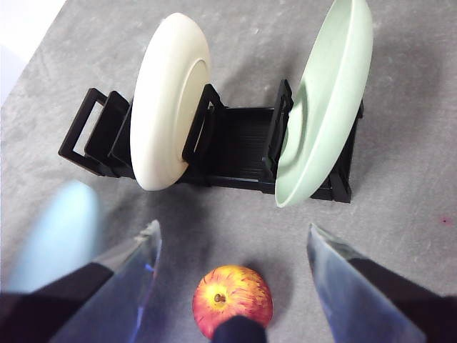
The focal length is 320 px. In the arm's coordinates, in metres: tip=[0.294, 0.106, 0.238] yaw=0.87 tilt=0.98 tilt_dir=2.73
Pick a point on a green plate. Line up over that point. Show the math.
Green plate: pixel (348, 55)
Going straight down, the gripper lands at: (322, 311)
Error right in the image ≈ 0.063 m
Error up in the image ≈ 0.122 m
Image right, in the arm's axes = (cos(yaw), sin(yaw)) = (cos(0.87), sin(0.87)) = (0.645, 0.764)
Image up, in the arm's axes = (-sin(yaw), cos(yaw)) = (-0.764, 0.645)
Move = error right × image right + error up × image up = 0.063 × (0.645, 0.764) + 0.122 × (-0.764, 0.645) = (-0.053, 0.127) m
Goal = tip + move = (0.294, 0.106) + (-0.053, 0.127) = (0.241, 0.233) m
Distance to move = √((-0.053)² + 0.127²) = 0.138 m
Already lined up (within 0.02 m)? 0.138 ≥ 0.02, so no
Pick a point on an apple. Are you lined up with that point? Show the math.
Apple: pixel (230, 291)
Going straight down, the gripper lands at: (322, 311)
Error right in the image ≈ -0.069 m
Error up in the image ≈ 0.011 m
Image right, in the arm's axes = (cos(yaw), sin(yaw)) = (cos(0.87), sin(0.87)) = (0.645, 0.764)
Image up, in the arm's axes = (-sin(yaw), cos(yaw)) = (-0.764, 0.645)
Move = error right × image right + error up × image up = -0.069 × (0.645, 0.764) + 0.011 × (-0.764, 0.645) = (-0.053, -0.046) m
Goal = tip + move = (0.294, 0.106) + (-0.053, -0.046) = (0.241, 0.060) m
Distance to move = √((-0.053)² + (-0.046)²) = 0.070 m
Lined up (within 0.02 m)? 0.070 ≥ 0.02, so no
